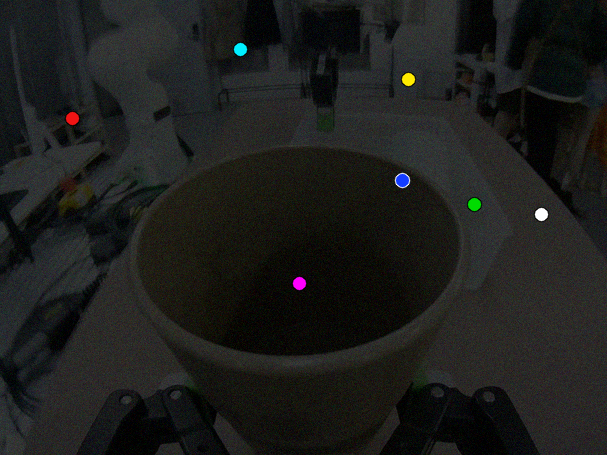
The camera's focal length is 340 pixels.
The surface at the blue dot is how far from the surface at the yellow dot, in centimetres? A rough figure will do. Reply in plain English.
Around 367cm, point to point.
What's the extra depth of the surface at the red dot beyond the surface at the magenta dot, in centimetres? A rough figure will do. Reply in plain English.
219cm.
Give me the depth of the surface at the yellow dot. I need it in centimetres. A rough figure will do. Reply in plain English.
The camera is 321cm from the surface at the yellow dot.
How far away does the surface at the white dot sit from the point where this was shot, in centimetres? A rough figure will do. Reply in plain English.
It's 38cm away.
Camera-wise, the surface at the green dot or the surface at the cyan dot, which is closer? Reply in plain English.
The surface at the green dot is closer to the camera.
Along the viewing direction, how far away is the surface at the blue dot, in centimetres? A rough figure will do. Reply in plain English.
Approximately 10cm.
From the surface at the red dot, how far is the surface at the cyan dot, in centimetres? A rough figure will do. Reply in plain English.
186cm or so.
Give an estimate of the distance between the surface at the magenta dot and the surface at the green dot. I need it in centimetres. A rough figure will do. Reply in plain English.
Roughly 26cm.
